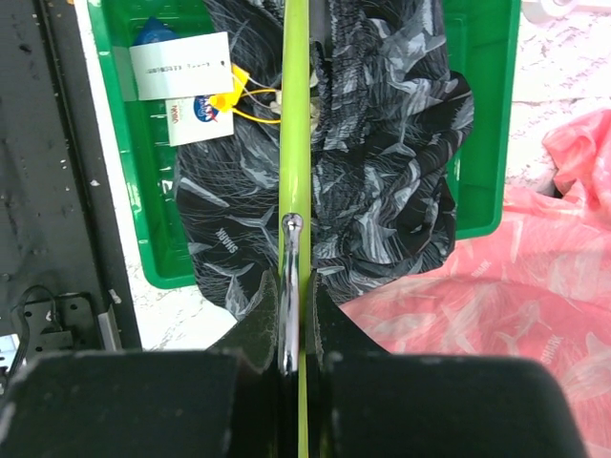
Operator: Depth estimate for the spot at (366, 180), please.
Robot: In this image, the depth of the spot at (366, 180) is roughly 14.1 in.
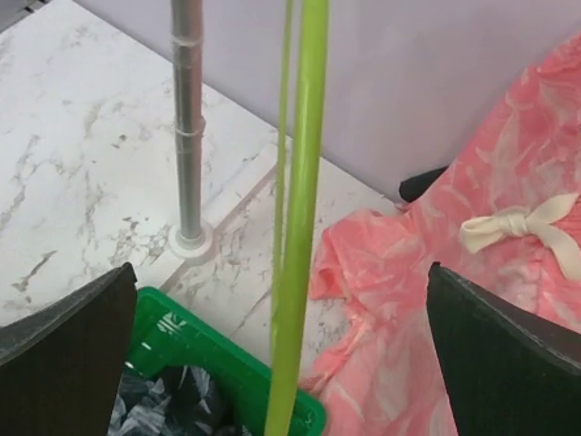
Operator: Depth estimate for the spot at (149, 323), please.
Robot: In this image, the depth of the spot at (149, 323) is roughly 23.5 in.
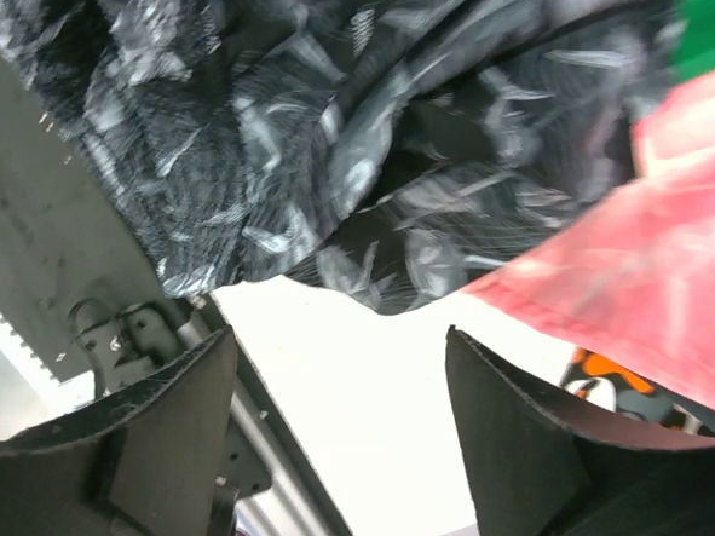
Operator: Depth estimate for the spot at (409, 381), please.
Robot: In this image, the depth of the spot at (409, 381) is roughly 15.2 in.
